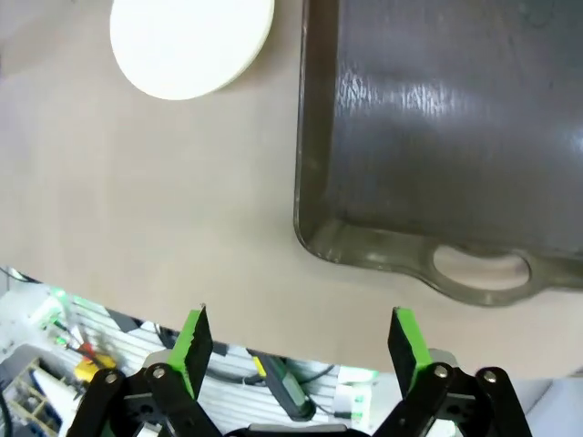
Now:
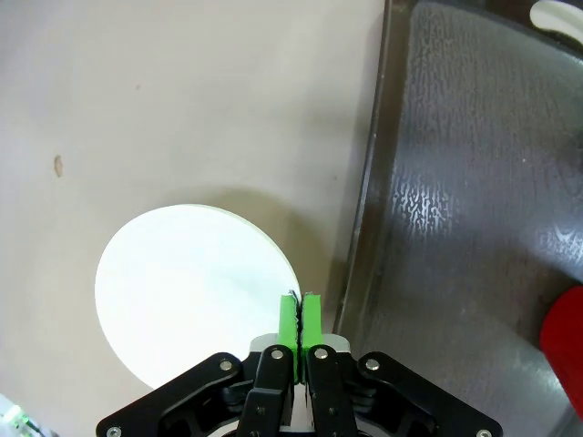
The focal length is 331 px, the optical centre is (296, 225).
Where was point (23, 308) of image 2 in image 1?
[37, 142]
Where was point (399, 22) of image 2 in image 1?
out of view
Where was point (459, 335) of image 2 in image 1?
[447, 48]
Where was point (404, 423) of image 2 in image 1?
on the gripper
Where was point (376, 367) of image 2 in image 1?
on the gripper
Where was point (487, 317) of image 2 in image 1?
[473, 30]
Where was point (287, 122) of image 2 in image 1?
out of view
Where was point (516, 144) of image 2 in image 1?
out of view
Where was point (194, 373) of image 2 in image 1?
on the gripper
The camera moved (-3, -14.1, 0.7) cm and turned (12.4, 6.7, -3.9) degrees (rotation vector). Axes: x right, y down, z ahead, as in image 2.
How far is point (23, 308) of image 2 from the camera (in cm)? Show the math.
In image 1: (37, 142)
Lens distortion: too large to triangulate
Estimated depth ~ 25.4 cm
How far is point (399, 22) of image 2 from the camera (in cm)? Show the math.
In image 1: out of view, so can't triangulate
Estimated depth ~ 16.6 cm
